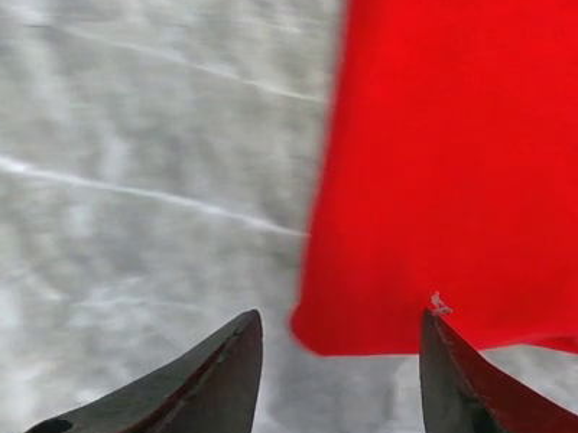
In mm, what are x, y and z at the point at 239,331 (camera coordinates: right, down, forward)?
(-11, 26, 129)

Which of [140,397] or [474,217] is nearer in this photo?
[140,397]

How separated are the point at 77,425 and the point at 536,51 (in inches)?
5.48

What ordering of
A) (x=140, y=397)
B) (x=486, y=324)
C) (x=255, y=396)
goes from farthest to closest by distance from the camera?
(x=486, y=324), (x=255, y=396), (x=140, y=397)

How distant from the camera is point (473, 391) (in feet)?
0.287

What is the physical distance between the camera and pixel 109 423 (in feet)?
0.260

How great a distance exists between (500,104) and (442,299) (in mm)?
57

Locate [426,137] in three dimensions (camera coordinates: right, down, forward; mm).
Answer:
(38, -21, 154)

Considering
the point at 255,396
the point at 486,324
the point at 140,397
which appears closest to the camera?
the point at 140,397

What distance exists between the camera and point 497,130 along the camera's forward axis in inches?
6.05

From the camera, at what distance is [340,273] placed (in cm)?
15.7

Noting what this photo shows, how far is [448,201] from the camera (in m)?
0.157

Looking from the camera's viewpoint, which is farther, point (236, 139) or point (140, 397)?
point (236, 139)

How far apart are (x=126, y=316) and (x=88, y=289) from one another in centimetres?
1.4

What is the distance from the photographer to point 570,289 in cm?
16.0

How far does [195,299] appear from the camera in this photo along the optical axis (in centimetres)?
18.5

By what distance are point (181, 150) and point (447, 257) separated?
0.271 feet

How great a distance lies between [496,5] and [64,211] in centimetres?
13.3

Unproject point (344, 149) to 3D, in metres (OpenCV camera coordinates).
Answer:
(0.015, -0.018, 0.153)

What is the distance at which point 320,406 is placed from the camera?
0.200 meters

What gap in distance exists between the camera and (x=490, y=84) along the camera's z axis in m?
0.151

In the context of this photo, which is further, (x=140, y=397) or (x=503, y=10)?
(x=503, y=10)
